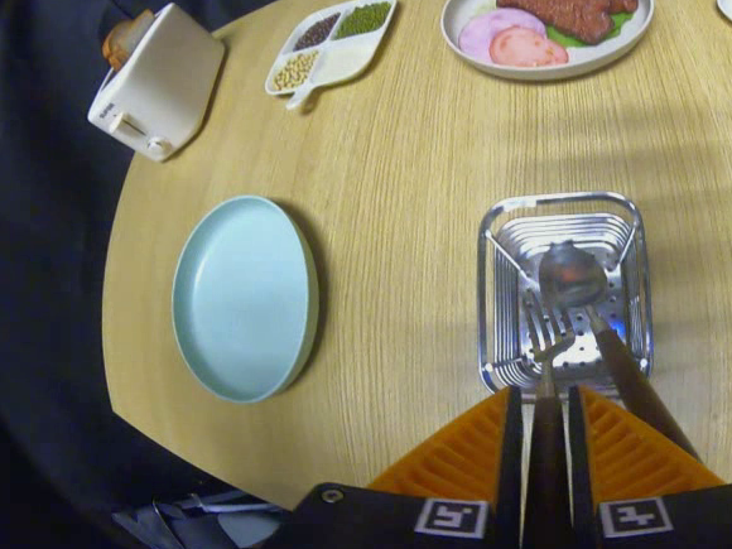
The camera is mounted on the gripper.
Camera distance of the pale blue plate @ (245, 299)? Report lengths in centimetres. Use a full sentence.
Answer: Relative to the camera, the pale blue plate @ (245, 299) sits at a depth of 39.3 centimetres.
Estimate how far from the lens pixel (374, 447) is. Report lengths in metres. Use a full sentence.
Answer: Pixel (374, 447) appears at a camera distance of 0.304 metres.
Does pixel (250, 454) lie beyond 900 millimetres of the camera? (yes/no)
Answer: no
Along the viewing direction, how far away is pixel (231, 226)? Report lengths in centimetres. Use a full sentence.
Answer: Along the camera's viewing axis, pixel (231, 226) is 41.4 centimetres out.
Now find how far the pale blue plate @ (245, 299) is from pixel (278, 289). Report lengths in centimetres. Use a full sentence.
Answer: The distance separating pixel (278, 289) and the pale blue plate @ (245, 299) is roughly 4.9 centimetres.
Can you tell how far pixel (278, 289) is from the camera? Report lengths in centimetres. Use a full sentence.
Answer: The camera is separated from pixel (278, 289) by 36.9 centimetres.
